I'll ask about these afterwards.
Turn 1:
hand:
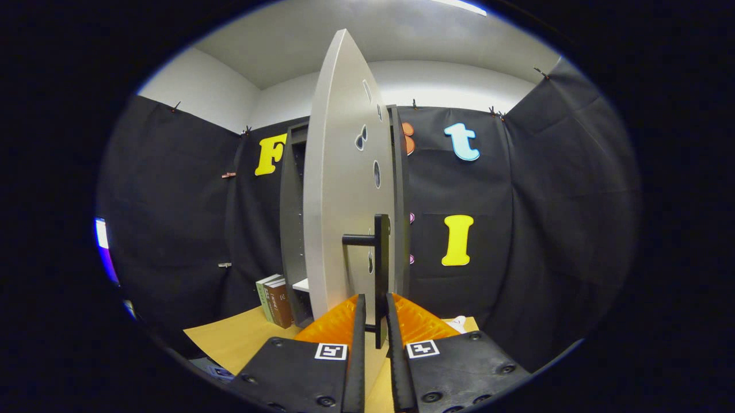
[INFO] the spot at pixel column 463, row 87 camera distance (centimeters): 95.3
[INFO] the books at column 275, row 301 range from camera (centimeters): 53.2
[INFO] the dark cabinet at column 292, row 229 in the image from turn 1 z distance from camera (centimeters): 52.5
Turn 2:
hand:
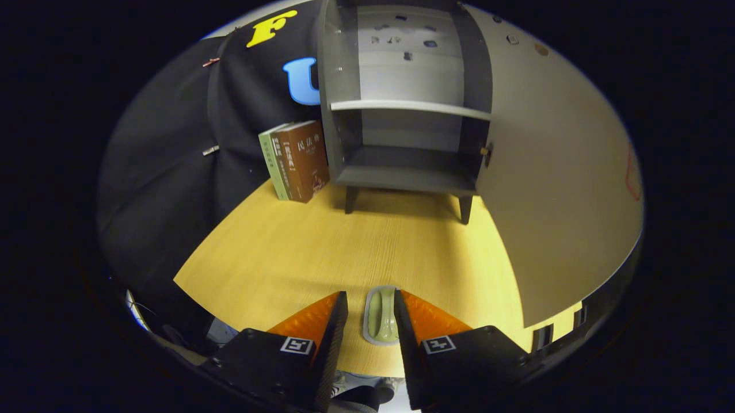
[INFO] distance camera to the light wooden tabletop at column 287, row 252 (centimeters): 37.5
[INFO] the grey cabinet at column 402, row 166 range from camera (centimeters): 45.2
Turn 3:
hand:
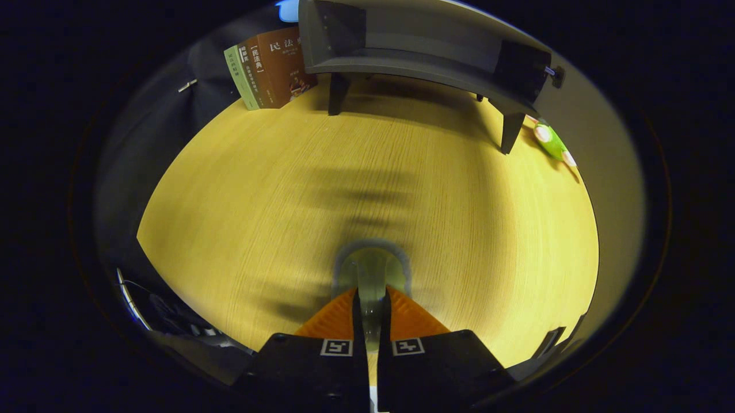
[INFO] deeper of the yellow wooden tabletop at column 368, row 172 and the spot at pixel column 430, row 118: spot at pixel column 430, row 118
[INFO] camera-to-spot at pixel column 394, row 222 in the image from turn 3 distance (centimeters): 18.7
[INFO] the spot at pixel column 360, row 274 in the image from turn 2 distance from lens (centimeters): 32.6
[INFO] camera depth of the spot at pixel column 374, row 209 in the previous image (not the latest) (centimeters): 47.0
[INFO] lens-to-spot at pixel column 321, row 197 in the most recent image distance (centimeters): 20.3
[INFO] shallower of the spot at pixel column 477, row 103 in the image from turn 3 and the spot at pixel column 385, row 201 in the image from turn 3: spot at pixel column 385, row 201 in the image from turn 3
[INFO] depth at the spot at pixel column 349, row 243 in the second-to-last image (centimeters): 38.7
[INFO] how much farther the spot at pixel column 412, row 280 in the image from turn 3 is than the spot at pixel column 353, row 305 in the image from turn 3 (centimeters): 5.2
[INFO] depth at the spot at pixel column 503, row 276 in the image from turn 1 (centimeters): 72.4
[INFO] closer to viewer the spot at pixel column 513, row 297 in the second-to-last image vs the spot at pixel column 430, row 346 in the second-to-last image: spot at pixel column 430, row 346 in the second-to-last image
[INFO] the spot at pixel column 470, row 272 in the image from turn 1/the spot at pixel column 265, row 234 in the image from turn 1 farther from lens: spot at pixel column 265, row 234 in the image from turn 1
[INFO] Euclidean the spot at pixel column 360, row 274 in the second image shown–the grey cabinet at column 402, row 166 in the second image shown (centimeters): 30.2
